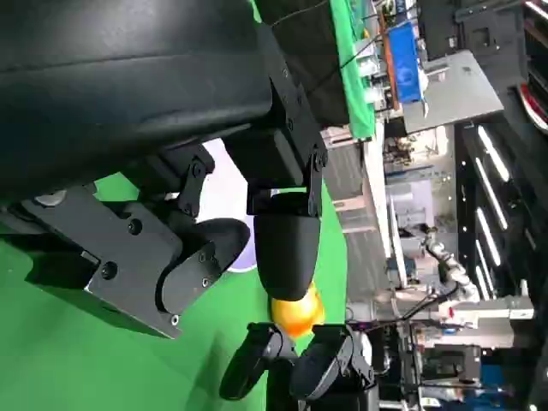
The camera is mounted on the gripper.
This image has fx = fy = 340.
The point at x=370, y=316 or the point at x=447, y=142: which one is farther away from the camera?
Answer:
the point at x=447, y=142
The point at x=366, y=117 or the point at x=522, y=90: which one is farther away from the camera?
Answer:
the point at x=522, y=90
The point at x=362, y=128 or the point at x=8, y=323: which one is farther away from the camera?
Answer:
the point at x=362, y=128
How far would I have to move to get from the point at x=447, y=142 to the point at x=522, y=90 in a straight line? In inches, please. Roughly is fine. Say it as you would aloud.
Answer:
forty-two inches
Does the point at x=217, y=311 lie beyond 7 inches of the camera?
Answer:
yes
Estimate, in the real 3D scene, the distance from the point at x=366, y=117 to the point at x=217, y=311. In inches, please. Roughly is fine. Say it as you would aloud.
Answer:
thirty-six inches
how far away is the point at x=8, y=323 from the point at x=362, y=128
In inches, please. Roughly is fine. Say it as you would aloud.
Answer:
forty-one inches
